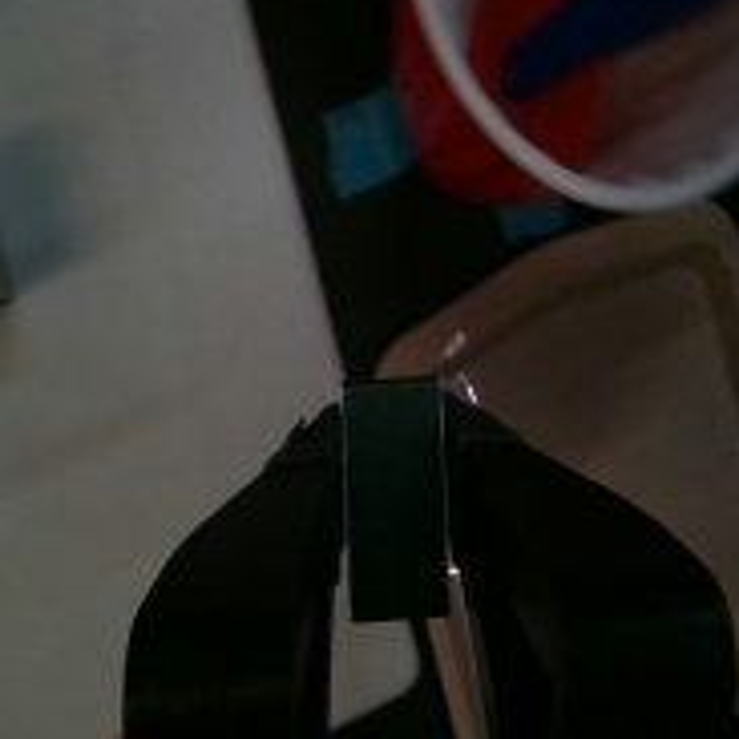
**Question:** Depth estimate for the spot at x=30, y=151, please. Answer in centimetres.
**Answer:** 20.9 centimetres

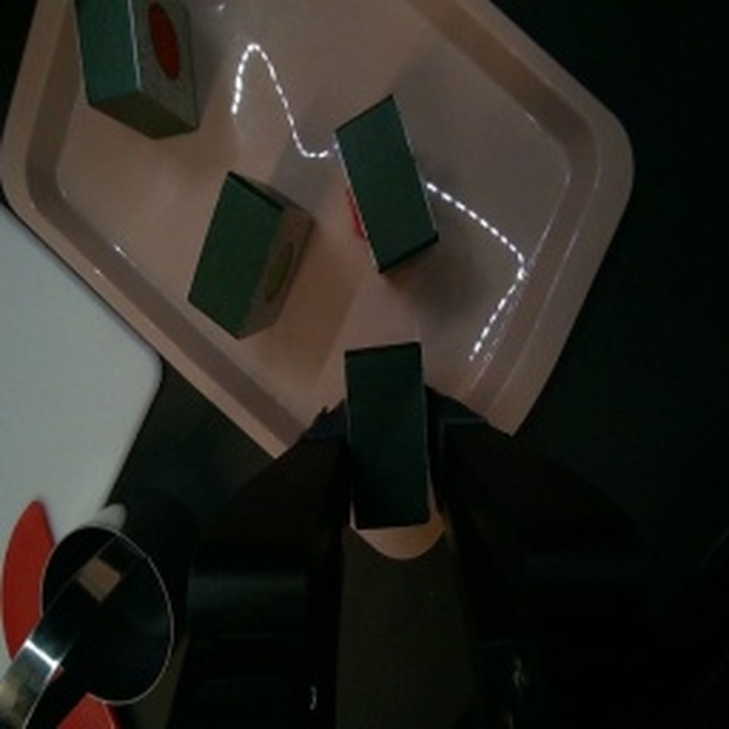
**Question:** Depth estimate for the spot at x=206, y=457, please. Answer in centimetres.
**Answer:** 19.1 centimetres

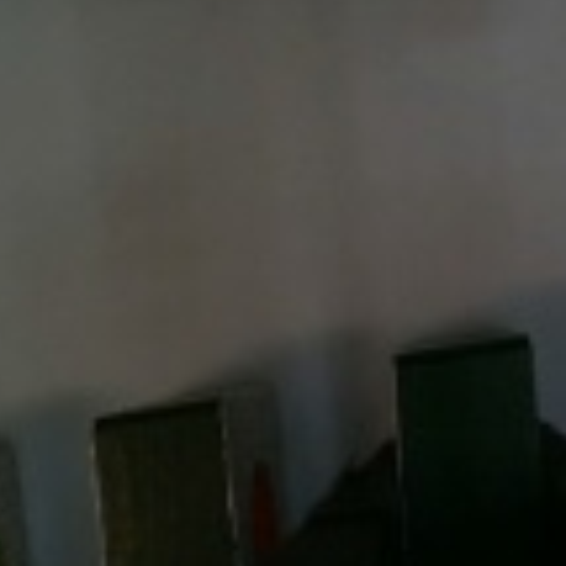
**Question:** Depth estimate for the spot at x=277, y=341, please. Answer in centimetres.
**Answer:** 16.2 centimetres

